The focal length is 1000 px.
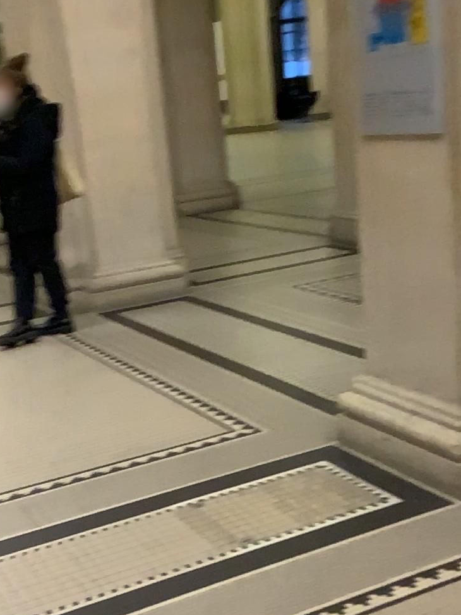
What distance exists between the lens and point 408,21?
3310mm

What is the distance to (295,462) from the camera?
3.74m

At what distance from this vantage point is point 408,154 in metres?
3.39

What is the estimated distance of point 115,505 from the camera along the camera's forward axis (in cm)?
350

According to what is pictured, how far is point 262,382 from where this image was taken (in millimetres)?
4726

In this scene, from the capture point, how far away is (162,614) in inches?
107

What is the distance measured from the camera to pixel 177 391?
4.70 meters

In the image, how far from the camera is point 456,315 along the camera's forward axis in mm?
3374
